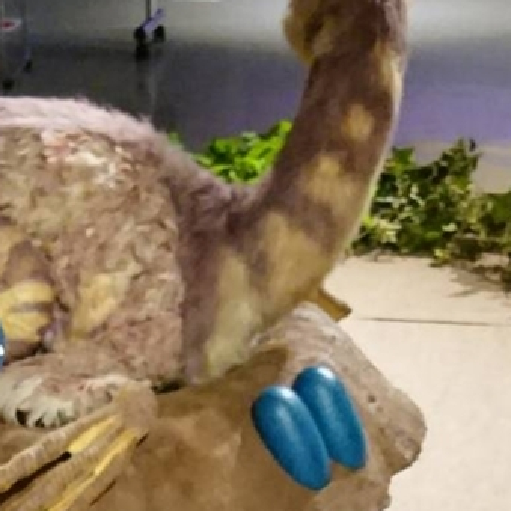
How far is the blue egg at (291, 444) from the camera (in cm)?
235.7
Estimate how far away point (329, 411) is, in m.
2.422
